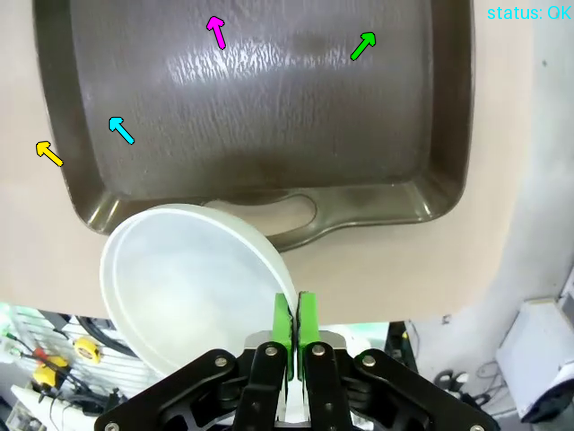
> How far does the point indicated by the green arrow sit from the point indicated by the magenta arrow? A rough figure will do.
10 cm.
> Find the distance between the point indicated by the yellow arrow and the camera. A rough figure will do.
22 cm.
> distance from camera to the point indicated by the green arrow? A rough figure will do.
18 cm.
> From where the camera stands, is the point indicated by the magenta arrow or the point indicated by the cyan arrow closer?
The point indicated by the magenta arrow.
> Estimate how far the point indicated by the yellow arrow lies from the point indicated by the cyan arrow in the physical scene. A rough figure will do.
9 cm.
